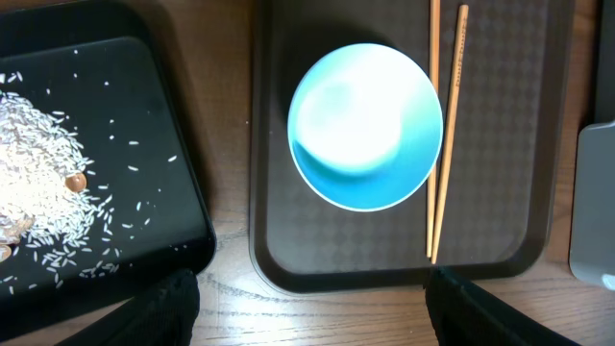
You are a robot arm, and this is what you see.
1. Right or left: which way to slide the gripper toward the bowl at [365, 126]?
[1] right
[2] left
[1] right
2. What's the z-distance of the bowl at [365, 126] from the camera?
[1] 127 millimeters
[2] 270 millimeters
[2] 270 millimeters
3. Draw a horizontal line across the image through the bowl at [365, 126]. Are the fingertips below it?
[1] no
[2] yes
[2] yes
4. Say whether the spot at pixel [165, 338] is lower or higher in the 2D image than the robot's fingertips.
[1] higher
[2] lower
[2] lower
